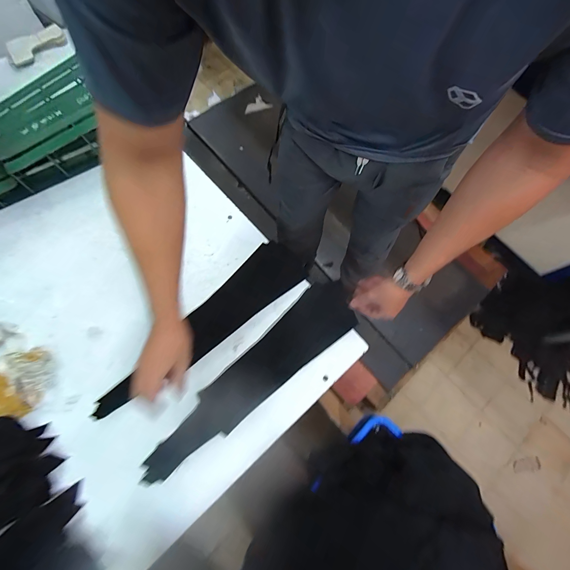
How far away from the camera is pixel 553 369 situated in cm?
140.0

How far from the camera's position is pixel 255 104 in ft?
5.164

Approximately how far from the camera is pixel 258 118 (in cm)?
159.1

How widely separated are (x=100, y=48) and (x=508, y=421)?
1747mm

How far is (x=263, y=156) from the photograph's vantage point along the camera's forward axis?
1.600 m

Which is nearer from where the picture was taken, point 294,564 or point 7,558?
point 7,558

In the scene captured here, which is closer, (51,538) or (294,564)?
(51,538)

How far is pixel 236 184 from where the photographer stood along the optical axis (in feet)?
4.848

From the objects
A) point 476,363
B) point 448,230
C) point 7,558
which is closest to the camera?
point 448,230

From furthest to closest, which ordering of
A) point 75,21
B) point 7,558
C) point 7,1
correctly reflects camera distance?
point 7,1
point 7,558
point 75,21

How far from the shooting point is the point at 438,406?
1.324 metres

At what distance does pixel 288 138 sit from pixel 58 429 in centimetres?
73.7

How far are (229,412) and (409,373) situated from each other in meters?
0.924

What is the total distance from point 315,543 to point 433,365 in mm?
928

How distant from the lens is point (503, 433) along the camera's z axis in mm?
1306

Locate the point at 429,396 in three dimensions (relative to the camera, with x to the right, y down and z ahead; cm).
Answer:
(63.1, 48.6, 132.7)

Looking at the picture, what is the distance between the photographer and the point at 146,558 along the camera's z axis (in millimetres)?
511

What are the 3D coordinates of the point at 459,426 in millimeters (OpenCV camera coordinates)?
(758, 614, 1316)

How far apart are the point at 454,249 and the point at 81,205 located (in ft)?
2.582

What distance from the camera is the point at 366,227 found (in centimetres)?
80.9

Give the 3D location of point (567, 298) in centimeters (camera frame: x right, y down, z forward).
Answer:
(129.6, 6.2, 138.9)

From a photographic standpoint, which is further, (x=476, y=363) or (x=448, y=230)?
(x=476, y=363)

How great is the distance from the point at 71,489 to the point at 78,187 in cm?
63.8
